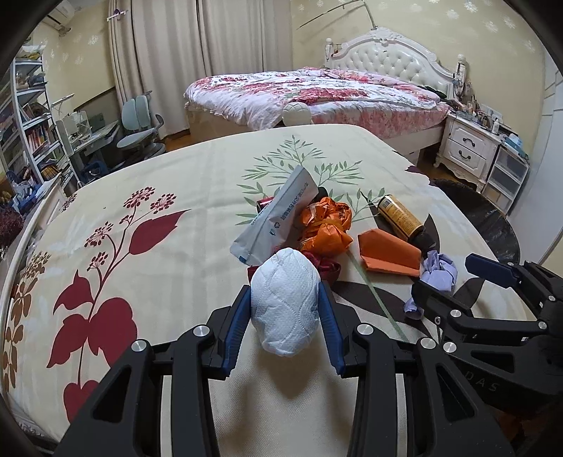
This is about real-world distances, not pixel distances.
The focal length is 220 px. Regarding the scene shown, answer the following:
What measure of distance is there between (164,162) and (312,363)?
1.352 feet

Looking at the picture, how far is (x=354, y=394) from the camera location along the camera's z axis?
4.07 inches

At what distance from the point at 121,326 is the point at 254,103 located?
0.777 metres

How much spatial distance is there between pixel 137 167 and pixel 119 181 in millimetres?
54

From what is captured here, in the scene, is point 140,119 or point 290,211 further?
point 140,119

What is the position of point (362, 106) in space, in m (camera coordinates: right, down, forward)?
(0.341, -0.557, 0.761)

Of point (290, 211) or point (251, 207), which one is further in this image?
point (251, 207)

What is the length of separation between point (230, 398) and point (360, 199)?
0.759 feet

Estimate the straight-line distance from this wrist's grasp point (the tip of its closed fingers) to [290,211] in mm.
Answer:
70

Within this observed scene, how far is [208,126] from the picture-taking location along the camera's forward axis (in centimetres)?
143.3

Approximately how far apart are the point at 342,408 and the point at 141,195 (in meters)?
0.356

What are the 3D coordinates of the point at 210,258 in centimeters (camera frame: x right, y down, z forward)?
(-6.6, 2.0, 18.7)

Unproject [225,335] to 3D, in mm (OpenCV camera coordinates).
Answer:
(-22, 38, 74)

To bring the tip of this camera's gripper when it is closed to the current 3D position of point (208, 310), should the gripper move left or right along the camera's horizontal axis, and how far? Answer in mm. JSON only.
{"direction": "left", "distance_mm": 56}

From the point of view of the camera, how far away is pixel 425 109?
1029 millimetres

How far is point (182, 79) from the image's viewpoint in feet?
6.392

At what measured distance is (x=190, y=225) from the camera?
219 mm

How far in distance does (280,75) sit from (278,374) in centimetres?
246.7

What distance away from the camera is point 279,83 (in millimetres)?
1073

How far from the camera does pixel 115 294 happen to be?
0.523 ft

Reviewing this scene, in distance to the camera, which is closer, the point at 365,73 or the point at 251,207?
the point at 251,207

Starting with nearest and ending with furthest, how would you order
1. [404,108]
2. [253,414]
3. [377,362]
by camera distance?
[377,362]
[253,414]
[404,108]

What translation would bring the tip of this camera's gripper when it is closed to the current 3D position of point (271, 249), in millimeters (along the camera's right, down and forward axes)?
(-9, -25, 40)

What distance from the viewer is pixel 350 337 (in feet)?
0.238

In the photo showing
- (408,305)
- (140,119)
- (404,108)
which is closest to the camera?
(408,305)

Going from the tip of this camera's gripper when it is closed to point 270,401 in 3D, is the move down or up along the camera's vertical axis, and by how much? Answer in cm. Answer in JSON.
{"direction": "down", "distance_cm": 6.7}

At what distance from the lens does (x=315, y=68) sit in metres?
1.889
